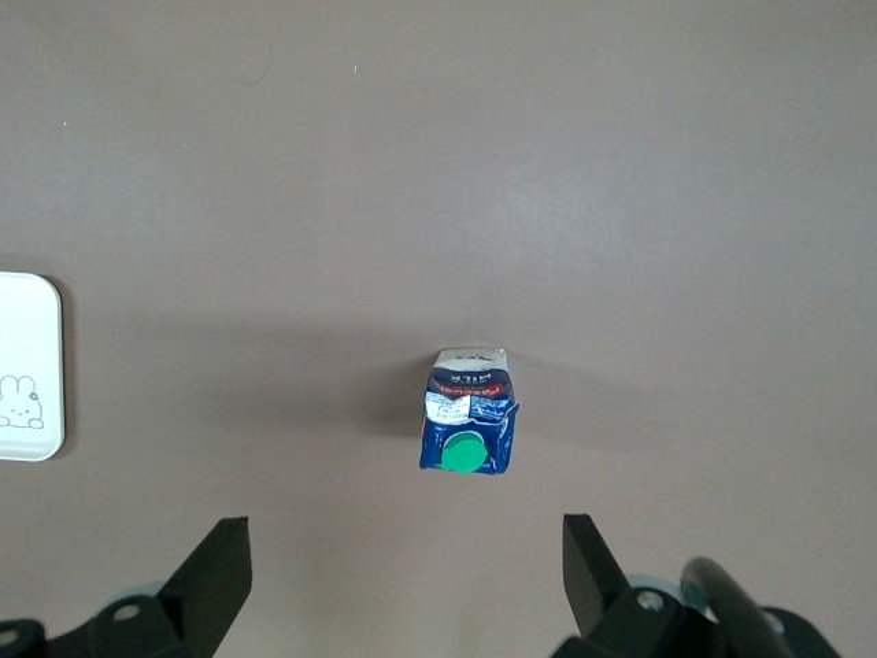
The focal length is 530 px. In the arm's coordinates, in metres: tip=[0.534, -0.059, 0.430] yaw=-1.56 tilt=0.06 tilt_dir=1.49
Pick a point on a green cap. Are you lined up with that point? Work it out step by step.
Green cap: pixel (463, 453)
Where the gripper would land: (451, 341)
Gap right in the picture: about 0.015 m
Gap up in the picture: about -0.059 m
Picture right, in the arm's axes = (cos(yaw), sin(yaw)) = (cos(-1.56), sin(-1.56)) = (0.011, -1.000)
Picture up, in the arm's axes = (-sin(yaw), cos(yaw)) = (1.000, 0.011)
Move = gap right * picture right + gap up * picture up = 0.015 * (0.011, -1.000) + (-0.059) * (1.000, 0.011) = (-0.059, -0.016) m
Goal = tip + move = (0.534, -0.059) + (-0.059, -0.016) = (0.475, -0.075) m
Distance to move = sqrt((-0.059)^2 + (-0.016)^2) = 0.061 m
Lined up (within 0.02 m)? 0.061 >= 0.02, so no
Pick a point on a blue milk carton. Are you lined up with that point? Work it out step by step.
Blue milk carton: pixel (470, 407)
Where the gripper would land: (451, 341)
Gap right in the picture: about 0.021 m
Gap up in the picture: about -0.024 m
Picture right, in the arm's axes = (cos(yaw), sin(yaw)) = (cos(-1.56), sin(-1.56)) = (0.011, -1.000)
Picture up, in the arm's axes = (-sin(yaw), cos(yaw)) = (1.000, 0.011)
Move = gap right * picture right + gap up * picture up = 0.021 * (0.011, -1.000) + (-0.024) * (1.000, 0.011) = (-0.024, -0.021) m
Goal = tip + move = (0.534, -0.059) + (-0.024, -0.021) = (0.510, -0.080) m
Distance to move = sqrt((-0.024)^2 + (-0.021)^2) = 0.032 m
Lined up (within 0.02 m)? 0.032 >= 0.02, so no
